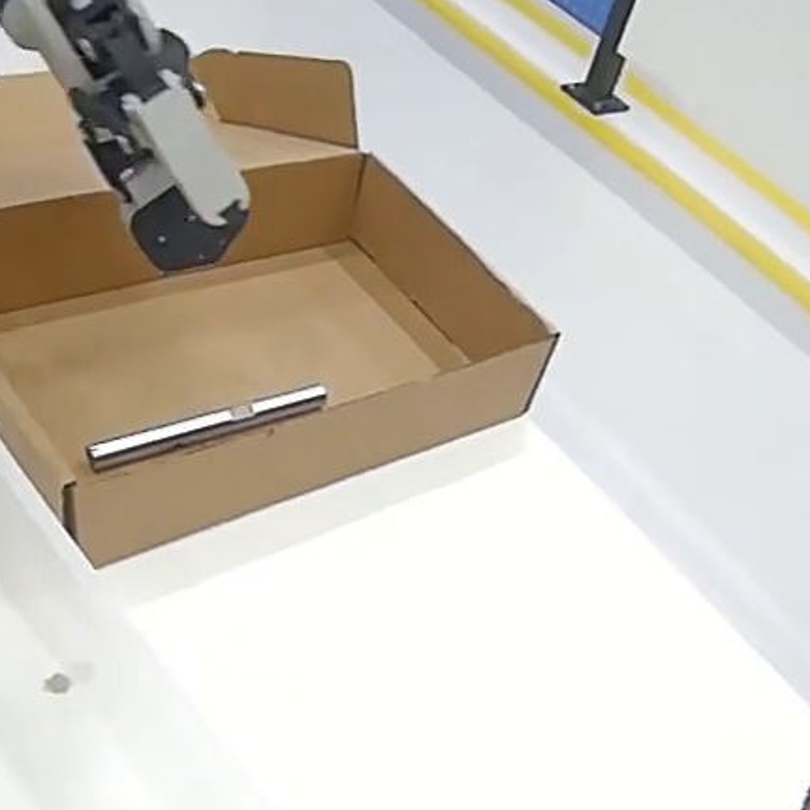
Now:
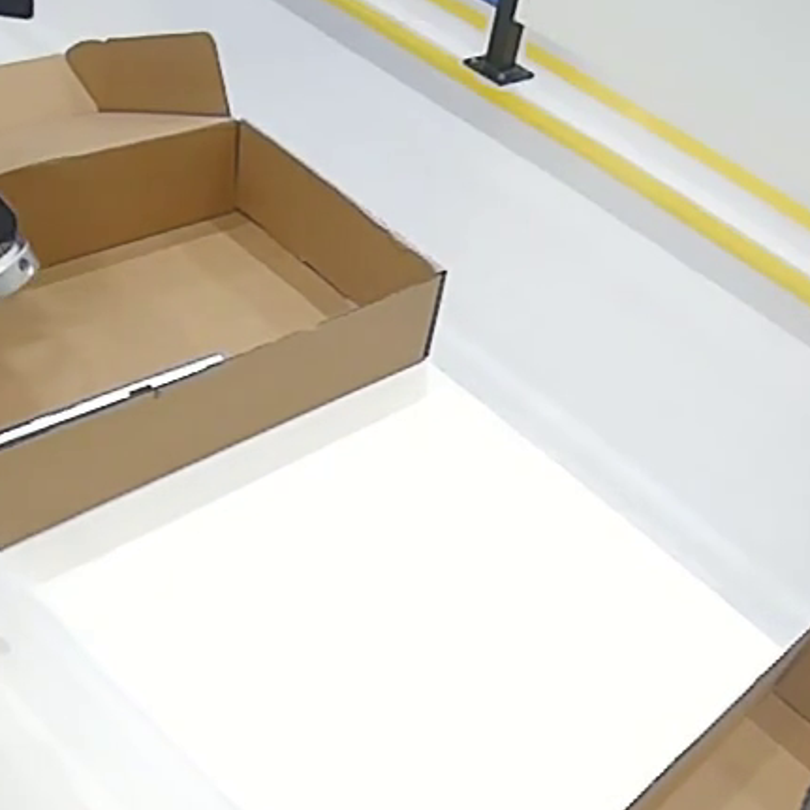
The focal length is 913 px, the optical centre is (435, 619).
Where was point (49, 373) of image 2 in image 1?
[158, 388]
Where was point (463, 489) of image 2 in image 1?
[550, 553]
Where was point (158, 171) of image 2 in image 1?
[279, 196]
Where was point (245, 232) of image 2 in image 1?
[356, 263]
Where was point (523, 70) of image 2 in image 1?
[620, 102]
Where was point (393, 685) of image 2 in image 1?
[469, 750]
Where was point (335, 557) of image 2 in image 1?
[421, 611]
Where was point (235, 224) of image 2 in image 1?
[347, 254]
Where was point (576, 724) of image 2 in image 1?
out of view
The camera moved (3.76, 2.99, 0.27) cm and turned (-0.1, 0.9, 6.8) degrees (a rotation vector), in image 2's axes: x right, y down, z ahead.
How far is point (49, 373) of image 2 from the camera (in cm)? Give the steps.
In image 1: (158, 388)
Lens distortion: small
With the camera's turn undone = (158, 388) rotated by (0.1, -0.9, -6.8) degrees = (116, 421)
Parallax in x = 116 − 49 = 67 px
Pixels from centre = 116 − 435 = -319 px
Depth = (focal length × move right − pixels from centre × move ahead) / parallax = (913 × 3.76 − (-319) × 0.27) / 67 = (3432.88 − (-86.13)) / 67 = 3519.01 / 67 = 52.5 cm
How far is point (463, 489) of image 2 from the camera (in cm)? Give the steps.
In image 1: (550, 553)
Lens distortion: small
With the camera's turn undone = (550, 553) rotated by (0.1, -0.9, -6.8) degrees = (527, 539)
Parallax in x = 527 − 463 = 64 px
Pixels from centre = 527 − 435 = 92 px
Depth = (focal length × move right − pixels from centre × move ahead) / parallax = (913 × 3.76 − 92 × 0.27) / 64 = (3432.88 − 24.84) / 64 = 3408.04 / 64 = 53.3 cm
